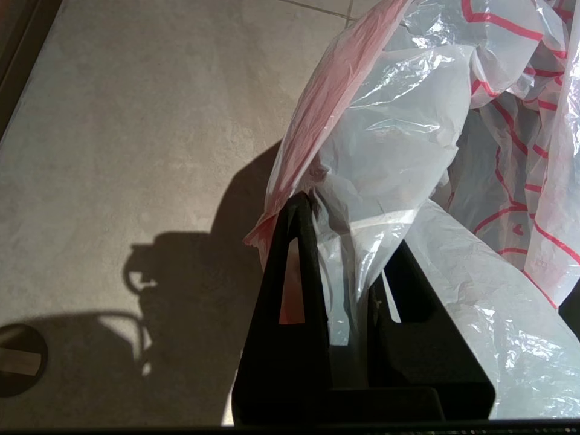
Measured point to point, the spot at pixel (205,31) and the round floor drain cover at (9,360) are 0.382 meters apart.
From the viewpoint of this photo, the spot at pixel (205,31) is 0.441 meters away.
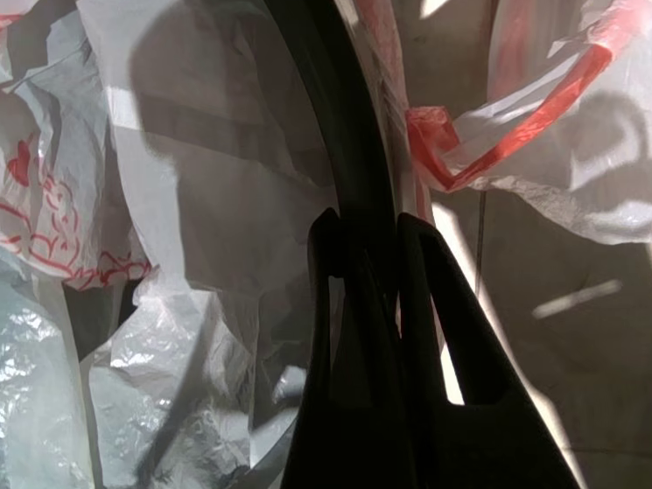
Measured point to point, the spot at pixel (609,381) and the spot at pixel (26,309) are 0.404 meters apart.
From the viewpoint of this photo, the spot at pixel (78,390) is 0.184 meters away.
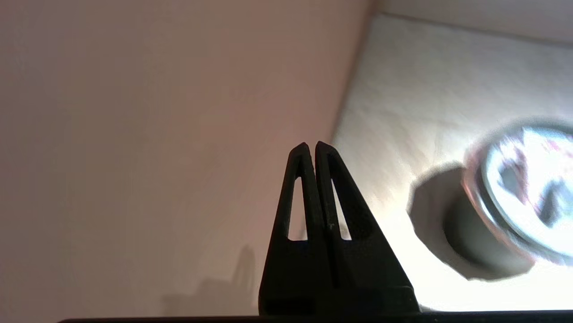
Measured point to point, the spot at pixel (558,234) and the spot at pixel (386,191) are 0.369 meters apart.
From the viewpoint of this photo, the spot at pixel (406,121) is 0.914 meters away.
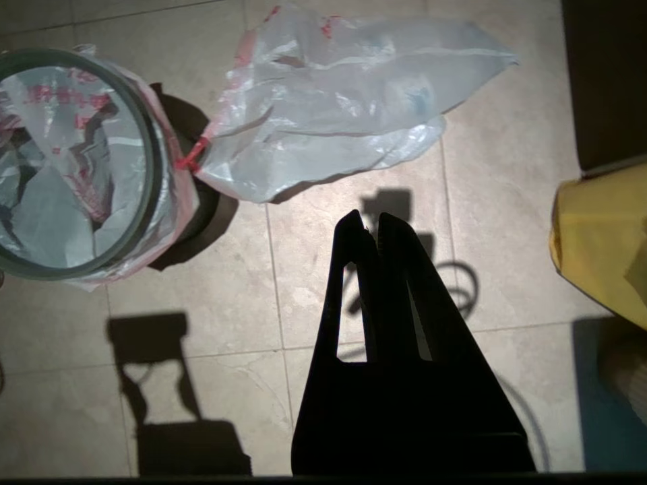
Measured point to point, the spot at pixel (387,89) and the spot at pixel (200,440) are 0.663 meters apart.
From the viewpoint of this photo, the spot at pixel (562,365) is 0.697 meters away.
